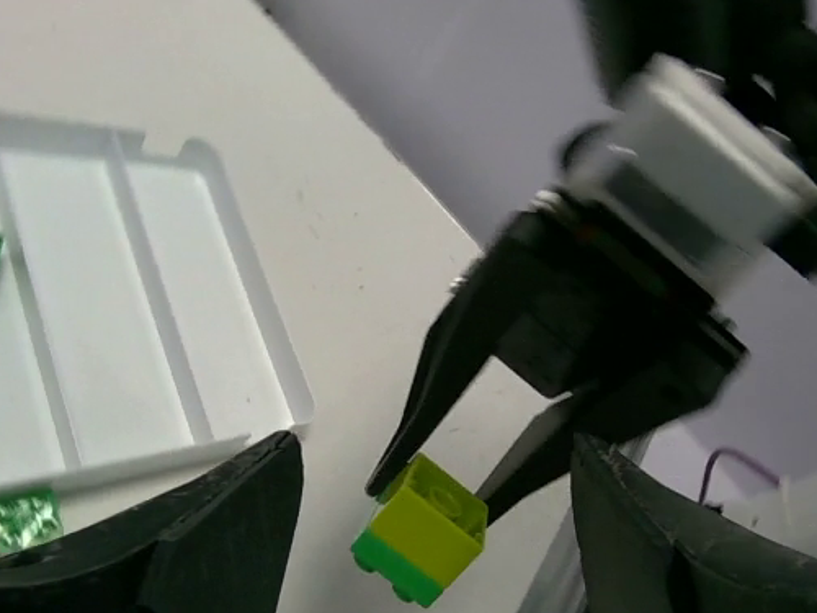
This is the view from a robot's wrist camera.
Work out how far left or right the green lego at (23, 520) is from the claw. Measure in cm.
Left by 23 cm
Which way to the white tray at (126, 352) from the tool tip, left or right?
Left
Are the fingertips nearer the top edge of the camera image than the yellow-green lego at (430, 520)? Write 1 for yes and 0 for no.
1
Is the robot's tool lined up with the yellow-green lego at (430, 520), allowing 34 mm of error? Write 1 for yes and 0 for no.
0
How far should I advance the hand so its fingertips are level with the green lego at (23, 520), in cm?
8 cm
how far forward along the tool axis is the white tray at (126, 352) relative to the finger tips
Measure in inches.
8 in
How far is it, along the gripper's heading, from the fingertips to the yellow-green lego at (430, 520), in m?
0.01 m
